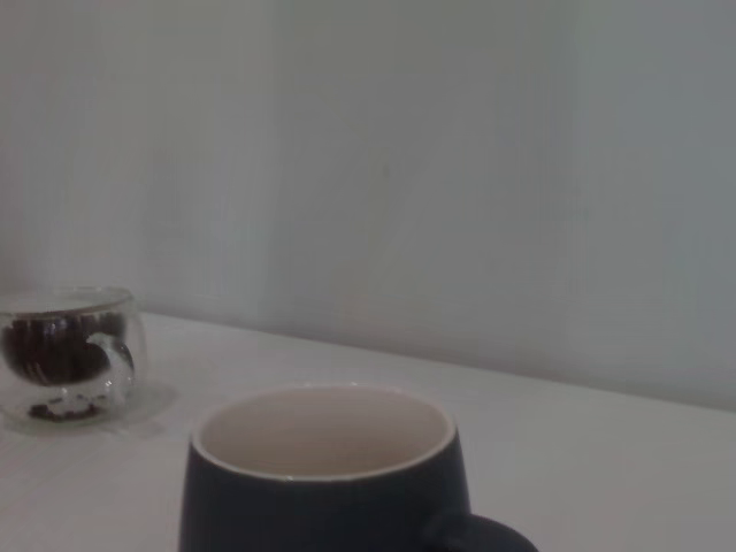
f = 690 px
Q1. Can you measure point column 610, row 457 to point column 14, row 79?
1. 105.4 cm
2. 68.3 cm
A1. 2

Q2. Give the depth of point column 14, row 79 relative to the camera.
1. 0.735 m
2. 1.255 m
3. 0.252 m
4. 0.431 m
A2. 1

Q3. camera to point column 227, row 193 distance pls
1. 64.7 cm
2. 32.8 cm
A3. 1

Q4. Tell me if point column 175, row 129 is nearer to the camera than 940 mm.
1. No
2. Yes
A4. 2

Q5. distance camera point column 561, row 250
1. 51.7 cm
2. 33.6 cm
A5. 1

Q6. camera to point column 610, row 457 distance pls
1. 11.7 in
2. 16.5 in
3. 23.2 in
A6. 2

